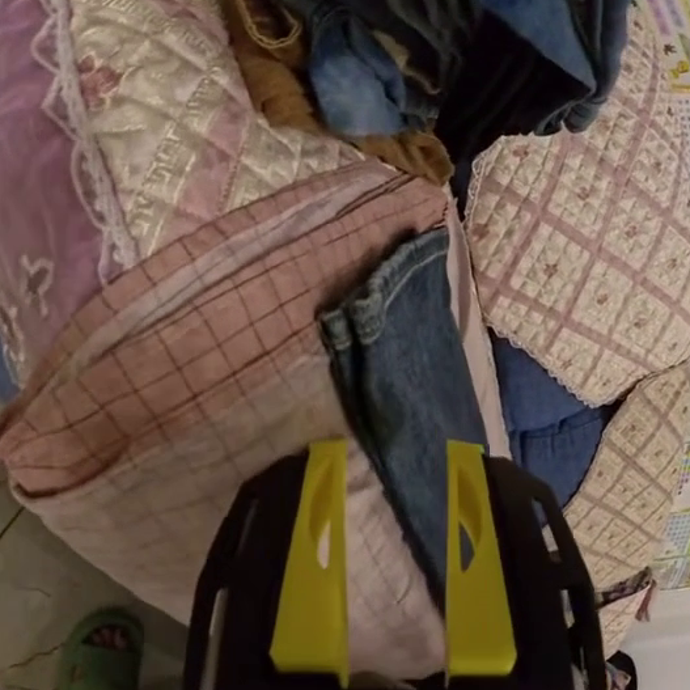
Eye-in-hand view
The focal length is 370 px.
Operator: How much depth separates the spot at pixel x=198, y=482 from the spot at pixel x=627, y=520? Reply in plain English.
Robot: The spot at pixel x=627, y=520 is more remote from the camera than the spot at pixel x=198, y=482 by 86.5 cm.
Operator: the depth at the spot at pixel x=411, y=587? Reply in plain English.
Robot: The distance from the camera to the spot at pixel x=411, y=587 is 27.0 cm.
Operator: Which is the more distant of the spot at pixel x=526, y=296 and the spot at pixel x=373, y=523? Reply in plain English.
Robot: Ranking the spot at pixel x=526, y=296 and the spot at pixel x=373, y=523 by depth, the farther comes out as the spot at pixel x=526, y=296.
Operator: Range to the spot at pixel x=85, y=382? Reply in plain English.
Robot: In this image, the depth of the spot at pixel x=85, y=382 is roughly 16.2 cm.
